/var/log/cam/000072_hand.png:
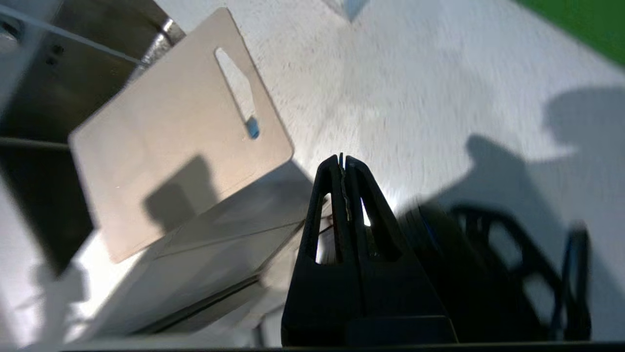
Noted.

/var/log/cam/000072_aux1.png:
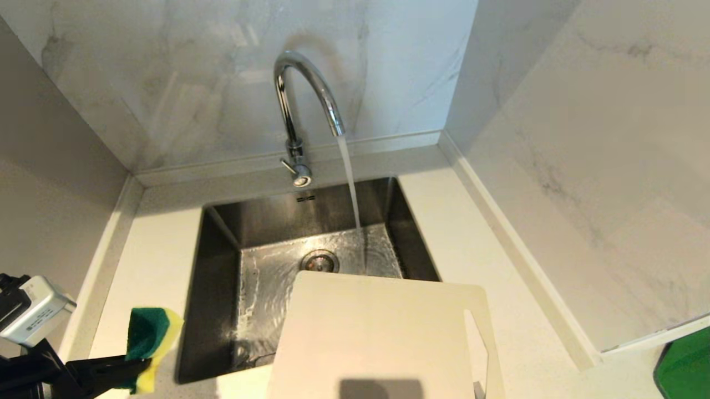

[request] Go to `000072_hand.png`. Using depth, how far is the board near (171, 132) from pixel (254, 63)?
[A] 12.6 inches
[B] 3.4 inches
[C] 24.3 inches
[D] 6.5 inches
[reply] D
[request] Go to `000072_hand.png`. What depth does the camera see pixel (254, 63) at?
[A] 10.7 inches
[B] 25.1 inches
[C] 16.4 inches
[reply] C
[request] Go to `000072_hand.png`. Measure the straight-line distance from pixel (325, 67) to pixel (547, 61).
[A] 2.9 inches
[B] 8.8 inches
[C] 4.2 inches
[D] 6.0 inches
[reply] B
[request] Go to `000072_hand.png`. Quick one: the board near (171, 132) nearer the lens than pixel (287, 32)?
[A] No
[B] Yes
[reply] A
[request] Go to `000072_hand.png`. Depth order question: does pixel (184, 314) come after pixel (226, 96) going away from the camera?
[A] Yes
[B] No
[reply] A
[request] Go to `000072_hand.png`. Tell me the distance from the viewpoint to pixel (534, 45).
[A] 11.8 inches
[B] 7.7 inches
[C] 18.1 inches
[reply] A
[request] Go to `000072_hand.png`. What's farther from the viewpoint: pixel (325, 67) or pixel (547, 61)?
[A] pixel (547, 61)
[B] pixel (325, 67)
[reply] B
